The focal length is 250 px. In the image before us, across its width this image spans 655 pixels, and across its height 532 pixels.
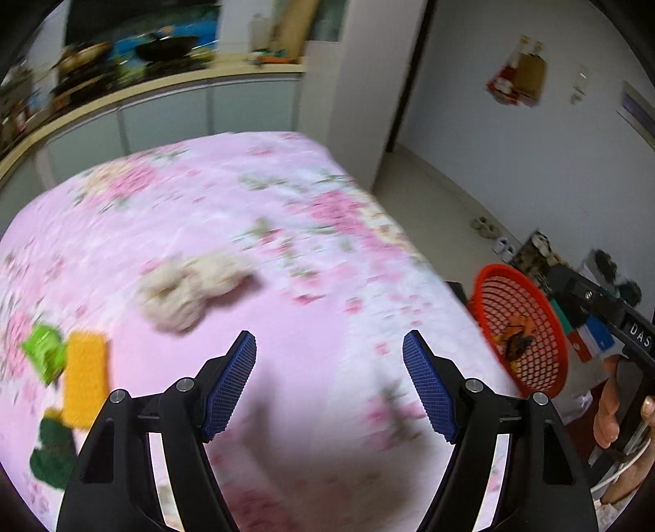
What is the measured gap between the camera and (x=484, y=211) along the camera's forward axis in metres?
1.699

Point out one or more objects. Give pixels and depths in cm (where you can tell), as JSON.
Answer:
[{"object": "red mesh basket", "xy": [520, 327]}, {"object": "crumpled beige wad", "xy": [188, 287], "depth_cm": 15.9}, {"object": "green wrapper", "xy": [45, 354]}, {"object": "yellow packet", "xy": [86, 379]}, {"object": "pink floral cloth", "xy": [254, 213], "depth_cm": 25.6}]

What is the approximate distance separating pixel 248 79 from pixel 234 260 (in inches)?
37.91

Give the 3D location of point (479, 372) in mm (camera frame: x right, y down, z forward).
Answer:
(134, 88, 180)

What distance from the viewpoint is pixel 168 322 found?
0.151 metres

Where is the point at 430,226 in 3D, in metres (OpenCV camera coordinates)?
(0.661, -0.290, 1.505)

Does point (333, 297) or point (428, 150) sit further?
point (428, 150)

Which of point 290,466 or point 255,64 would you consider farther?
point 255,64

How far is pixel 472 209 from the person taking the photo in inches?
70.16

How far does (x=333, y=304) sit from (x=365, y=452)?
11.7 centimetres

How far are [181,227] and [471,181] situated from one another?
2115 millimetres

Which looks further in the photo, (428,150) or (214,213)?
(428,150)

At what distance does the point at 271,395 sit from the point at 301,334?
2.01 inches

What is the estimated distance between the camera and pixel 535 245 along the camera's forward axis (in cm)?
122.3

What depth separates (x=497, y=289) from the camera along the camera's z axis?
0.331 m

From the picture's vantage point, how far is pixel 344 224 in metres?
0.268

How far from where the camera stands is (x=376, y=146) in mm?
1001

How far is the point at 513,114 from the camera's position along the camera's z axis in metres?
1.147
